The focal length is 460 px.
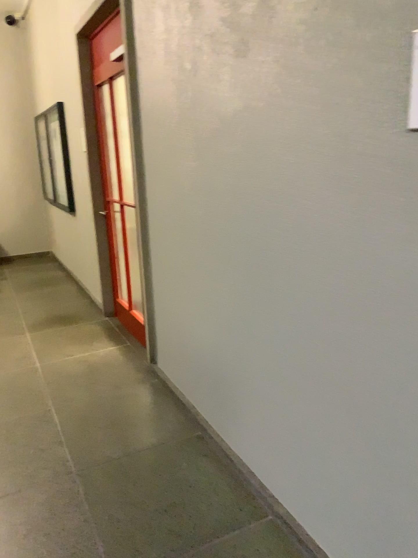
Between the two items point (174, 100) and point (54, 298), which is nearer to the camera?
point (174, 100)

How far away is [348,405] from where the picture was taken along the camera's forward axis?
143cm

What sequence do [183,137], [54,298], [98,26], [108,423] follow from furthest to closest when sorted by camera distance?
1. [54,298]
2. [98,26]
3. [108,423]
4. [183,137]

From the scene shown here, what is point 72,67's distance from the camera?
4531 mm

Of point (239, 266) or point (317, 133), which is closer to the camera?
point (317, 133)

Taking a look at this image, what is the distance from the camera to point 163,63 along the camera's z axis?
2.36m

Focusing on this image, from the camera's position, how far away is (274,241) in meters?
1.67

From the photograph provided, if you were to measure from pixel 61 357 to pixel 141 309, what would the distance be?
0.73m

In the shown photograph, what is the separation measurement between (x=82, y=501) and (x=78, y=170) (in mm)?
3389

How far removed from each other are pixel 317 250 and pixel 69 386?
2.16 meters

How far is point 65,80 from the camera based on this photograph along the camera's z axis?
477 cm

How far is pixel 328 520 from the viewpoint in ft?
5.23

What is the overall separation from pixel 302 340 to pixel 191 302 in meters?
0.94

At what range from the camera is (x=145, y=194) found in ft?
9.30

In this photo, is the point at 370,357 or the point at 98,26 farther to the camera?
the point at 98,26

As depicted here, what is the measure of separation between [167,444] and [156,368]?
0.81 meters

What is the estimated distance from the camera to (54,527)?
74.0 inches

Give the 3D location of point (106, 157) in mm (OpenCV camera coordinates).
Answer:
(-841, -960, 3826)

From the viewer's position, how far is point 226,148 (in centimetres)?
188

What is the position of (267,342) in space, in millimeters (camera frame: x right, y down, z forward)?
(235, 272, 1814)

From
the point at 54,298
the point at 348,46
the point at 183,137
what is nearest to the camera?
the point at 348,46

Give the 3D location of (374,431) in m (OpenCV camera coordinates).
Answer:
(0.48, 0.46, 1.34)

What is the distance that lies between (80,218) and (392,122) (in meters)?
4.05
